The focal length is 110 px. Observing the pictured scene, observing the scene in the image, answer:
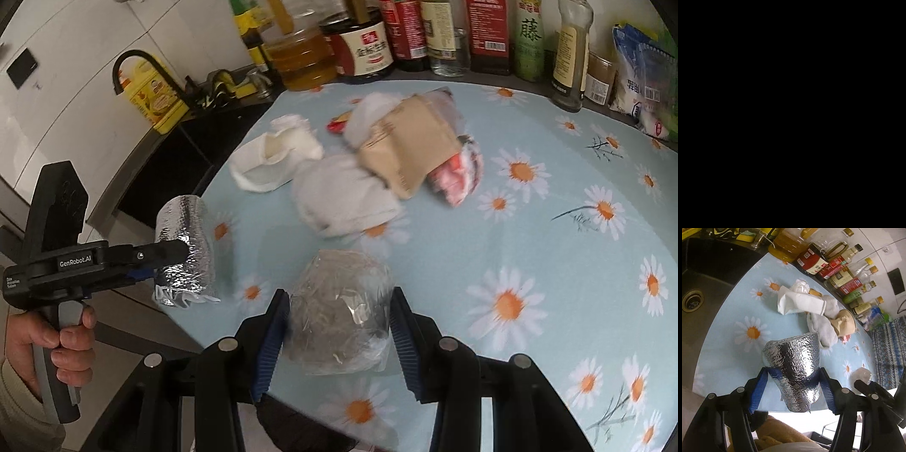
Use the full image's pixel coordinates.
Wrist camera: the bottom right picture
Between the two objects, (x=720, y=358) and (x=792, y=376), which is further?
(x=720, y=358)

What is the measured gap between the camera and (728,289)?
0.345 m

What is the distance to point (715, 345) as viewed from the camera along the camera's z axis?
0.417 ft

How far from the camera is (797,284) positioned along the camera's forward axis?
213 mm

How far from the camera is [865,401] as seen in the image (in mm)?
59

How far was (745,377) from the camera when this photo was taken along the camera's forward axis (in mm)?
142

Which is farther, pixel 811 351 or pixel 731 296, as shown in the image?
pixel 731 296

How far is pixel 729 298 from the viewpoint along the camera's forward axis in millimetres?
158

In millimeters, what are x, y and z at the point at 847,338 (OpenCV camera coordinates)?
(165, -5, 299)

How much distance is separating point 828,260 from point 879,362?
732 mm

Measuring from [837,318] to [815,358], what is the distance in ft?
0.661

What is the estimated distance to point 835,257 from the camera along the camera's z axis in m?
0.269

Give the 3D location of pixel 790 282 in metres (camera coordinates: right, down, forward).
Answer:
(-0.011, -0.164, 0.275)

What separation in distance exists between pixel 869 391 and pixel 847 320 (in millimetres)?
186

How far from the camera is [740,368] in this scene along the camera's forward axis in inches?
5.60

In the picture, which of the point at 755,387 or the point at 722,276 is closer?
the point at 755,387

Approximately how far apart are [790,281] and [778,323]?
15.2cm
